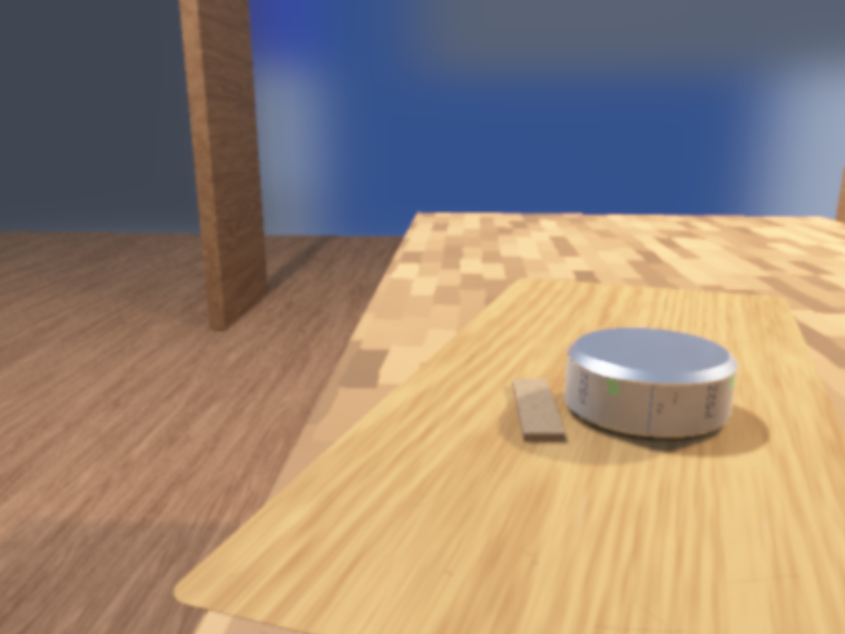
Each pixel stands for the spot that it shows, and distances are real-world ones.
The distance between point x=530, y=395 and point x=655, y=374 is 7.7 cm.
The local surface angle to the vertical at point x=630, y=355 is 90°.
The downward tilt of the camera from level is 15°.
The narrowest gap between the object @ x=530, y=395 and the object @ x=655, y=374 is 0.6 cm.
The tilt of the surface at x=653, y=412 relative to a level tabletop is 90°.
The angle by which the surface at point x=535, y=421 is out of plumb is 90°.
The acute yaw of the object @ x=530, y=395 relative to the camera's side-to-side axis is 87°.
